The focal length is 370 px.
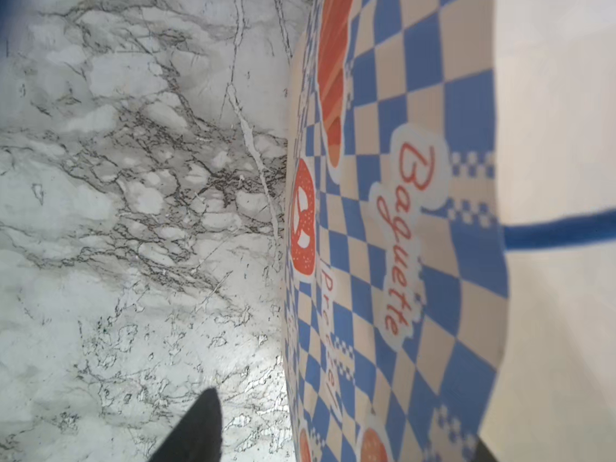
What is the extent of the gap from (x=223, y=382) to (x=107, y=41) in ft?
0.93

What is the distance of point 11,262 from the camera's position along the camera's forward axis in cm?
29.8

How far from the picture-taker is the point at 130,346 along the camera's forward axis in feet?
1.06

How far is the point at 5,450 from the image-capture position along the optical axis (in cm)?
32.4

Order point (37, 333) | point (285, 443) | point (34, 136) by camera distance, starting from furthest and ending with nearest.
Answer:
1. point (285, 443)
2. point (37, 333)
3. point (34, 136)

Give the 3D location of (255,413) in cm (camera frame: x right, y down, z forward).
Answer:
(-4.7, 15.5, 35.0)

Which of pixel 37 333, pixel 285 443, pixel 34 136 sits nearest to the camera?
pixel 34 136

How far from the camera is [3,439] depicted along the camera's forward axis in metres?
0.32

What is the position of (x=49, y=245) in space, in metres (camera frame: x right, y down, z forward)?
(-0.206, 0.010, 0.299)

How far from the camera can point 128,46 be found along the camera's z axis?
280 millimetres

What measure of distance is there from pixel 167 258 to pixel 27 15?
20.1 centimetres

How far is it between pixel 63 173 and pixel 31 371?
0.511 ft

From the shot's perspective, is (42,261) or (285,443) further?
(285,443)

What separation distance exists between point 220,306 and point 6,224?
0.18 metres

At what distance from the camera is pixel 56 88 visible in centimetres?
27.9

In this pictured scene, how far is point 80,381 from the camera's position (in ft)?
1.06

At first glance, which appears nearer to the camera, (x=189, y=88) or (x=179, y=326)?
(x=189, y=88)

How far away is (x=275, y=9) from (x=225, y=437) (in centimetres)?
35.4

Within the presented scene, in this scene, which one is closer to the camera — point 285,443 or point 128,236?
point 128,236

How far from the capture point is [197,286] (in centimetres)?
32.1

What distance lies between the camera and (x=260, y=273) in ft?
1.07

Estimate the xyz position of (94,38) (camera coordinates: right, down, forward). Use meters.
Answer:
(-0.165, -0.140, 0.276)

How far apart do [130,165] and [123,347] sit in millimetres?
144
